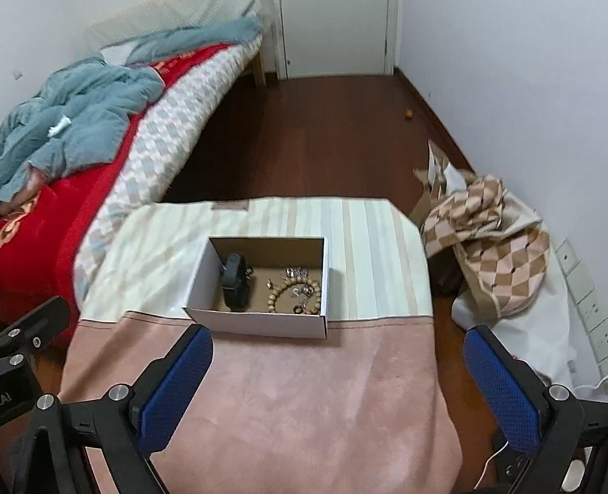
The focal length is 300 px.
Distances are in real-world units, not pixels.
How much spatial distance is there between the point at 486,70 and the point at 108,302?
4.444 ft

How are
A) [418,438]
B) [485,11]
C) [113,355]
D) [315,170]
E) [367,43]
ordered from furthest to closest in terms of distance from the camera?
1. [367,43]
2. [315,170]
3. [485,11]
4. [113,355]
5. [418,438]

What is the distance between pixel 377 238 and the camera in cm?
48.2

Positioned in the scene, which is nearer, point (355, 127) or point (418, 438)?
point (418, 438)

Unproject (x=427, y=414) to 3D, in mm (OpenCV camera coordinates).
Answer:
(145, 208, 309)

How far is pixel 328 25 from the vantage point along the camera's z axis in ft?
5.91

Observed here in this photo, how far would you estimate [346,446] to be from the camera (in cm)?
29.8

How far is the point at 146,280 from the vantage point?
471 mm

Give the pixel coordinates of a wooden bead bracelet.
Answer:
[297,294]

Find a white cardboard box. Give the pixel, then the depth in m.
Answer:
[261,324], 0.367 m

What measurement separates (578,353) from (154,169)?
120.6cm

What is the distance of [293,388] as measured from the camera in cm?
35.2

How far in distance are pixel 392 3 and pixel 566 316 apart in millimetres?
2229

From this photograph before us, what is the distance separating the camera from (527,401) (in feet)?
0.19

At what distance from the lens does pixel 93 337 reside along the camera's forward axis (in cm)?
40.6

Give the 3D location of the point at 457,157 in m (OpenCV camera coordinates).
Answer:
(0.722, -0.431, 1.272)

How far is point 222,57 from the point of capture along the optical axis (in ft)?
4.11

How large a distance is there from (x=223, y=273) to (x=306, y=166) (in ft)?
3.26

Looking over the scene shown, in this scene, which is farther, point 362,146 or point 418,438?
point 362,146

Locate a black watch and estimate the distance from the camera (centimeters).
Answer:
(235,282), 40.5 centimeters
